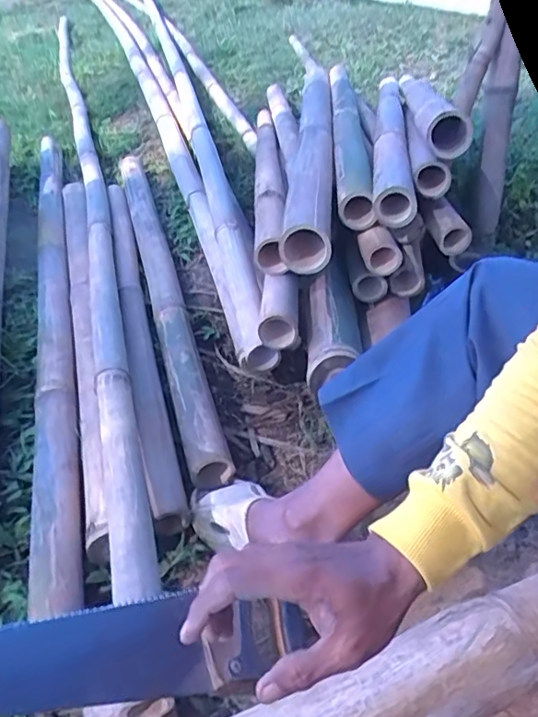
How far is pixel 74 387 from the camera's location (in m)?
0.94

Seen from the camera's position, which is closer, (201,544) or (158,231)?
(201,544)

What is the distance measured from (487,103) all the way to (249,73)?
1100 millimetres

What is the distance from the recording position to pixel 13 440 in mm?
922

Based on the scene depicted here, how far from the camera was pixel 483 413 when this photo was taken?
16.84 inches

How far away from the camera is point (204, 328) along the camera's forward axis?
3.615 feet

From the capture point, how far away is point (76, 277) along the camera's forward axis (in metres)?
1.13

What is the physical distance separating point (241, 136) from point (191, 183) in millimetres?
270

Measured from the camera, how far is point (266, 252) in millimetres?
798

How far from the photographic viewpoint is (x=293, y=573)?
1.158ft

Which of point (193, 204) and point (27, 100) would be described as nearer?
point (193, 204)

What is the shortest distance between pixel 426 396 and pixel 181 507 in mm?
372

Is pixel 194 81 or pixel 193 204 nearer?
pixel 193 204

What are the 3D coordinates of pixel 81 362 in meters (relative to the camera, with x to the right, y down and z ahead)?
(-0.329, 0.007, 0.978)

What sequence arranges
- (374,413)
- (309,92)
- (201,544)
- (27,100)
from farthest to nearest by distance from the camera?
(27,100) → (309,92) → (201,544) → (374,413)

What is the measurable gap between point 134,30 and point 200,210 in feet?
4.75

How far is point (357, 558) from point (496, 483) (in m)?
0.11

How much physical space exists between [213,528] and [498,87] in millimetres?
884

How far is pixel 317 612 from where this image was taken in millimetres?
354

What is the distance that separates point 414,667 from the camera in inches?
19.39

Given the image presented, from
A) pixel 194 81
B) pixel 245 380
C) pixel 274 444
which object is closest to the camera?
pixel 274 444

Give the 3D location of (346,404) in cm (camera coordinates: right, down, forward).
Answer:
(9.4, 5.5, 67.2)

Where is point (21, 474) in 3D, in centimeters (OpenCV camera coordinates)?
(-38.9, 18.2, 87.7)
